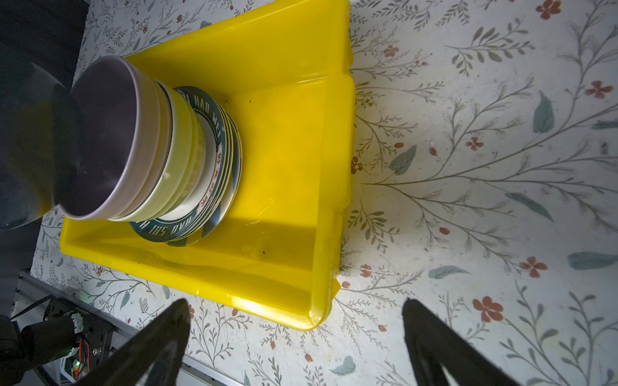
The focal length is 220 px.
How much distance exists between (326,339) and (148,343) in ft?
0.66

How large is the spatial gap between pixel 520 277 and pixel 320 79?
0.26m

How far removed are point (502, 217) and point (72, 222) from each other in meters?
0.48

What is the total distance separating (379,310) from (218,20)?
0.46 metres

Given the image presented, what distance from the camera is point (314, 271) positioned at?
0.474 ft

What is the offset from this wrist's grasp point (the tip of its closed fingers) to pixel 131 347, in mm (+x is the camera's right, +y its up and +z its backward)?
(-50, 5, 28)

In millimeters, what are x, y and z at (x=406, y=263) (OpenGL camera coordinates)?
(103, -67, -206)

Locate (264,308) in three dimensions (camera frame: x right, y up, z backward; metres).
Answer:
(-0.024, -0.080, -0.153)

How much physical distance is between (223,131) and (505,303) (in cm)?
30.9

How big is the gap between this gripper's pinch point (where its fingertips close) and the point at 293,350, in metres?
0.18

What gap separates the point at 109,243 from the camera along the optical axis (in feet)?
0.96

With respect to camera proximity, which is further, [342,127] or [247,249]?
[247,249]

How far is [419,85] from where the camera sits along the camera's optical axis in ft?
0.73

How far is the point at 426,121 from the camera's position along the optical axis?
217 mm

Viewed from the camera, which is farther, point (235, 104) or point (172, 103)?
point (235, 104)

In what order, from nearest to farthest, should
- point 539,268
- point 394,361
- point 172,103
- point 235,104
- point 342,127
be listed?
point 342,127 < point 539,268 < point 394,361 < point 172,103 < point 235,104

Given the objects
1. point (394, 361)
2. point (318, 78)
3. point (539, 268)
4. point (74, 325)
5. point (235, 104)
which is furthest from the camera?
point (74, 325)

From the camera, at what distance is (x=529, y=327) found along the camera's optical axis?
0.17 meters

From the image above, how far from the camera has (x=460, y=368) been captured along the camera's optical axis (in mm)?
66

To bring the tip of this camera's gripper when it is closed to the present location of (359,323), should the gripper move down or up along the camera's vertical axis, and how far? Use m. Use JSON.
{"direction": "down", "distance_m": 0.076}

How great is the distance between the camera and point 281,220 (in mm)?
261

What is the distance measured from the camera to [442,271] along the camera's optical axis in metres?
0.19

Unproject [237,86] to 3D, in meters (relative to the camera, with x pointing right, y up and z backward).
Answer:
(-0.083, 0.130, -0.296)

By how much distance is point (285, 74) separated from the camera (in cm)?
26.6

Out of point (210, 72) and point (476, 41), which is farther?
point (210, 72)

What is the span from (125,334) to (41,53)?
2.259 feet

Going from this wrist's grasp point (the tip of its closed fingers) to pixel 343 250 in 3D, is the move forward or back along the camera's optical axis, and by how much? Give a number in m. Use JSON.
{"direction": "forward", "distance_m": 0.137}
